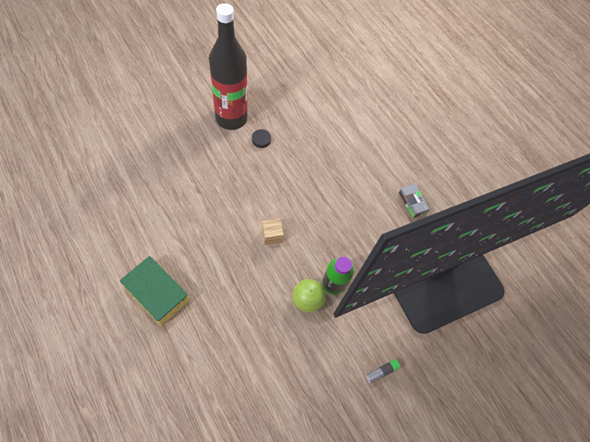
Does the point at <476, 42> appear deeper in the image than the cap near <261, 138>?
yes
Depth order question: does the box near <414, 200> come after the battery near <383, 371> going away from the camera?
yes
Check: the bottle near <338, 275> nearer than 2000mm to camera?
yes
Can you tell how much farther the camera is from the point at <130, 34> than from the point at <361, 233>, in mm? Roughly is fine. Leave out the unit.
197
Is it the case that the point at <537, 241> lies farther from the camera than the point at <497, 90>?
no
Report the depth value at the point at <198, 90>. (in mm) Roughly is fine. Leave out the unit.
1121
